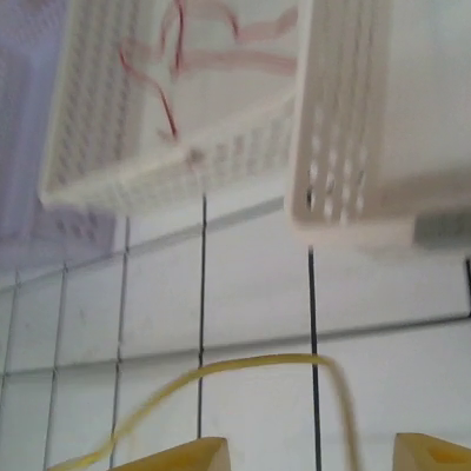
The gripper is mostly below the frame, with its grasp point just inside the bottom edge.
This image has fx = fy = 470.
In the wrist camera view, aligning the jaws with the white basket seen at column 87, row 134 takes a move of 19.0 centimeters to the left and 1.2 centimeters up.
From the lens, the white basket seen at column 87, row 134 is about 40.4 centimeters away.
